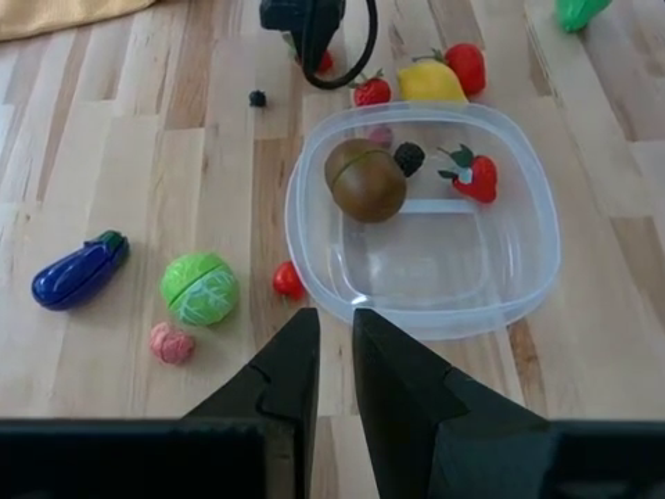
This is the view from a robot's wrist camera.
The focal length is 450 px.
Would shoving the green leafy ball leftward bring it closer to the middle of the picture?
no
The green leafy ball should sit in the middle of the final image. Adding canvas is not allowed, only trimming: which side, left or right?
right
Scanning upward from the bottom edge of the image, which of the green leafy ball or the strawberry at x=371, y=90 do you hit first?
the green leafy ball
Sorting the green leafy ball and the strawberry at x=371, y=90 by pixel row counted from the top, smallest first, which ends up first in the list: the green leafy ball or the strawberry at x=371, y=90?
the strawberry
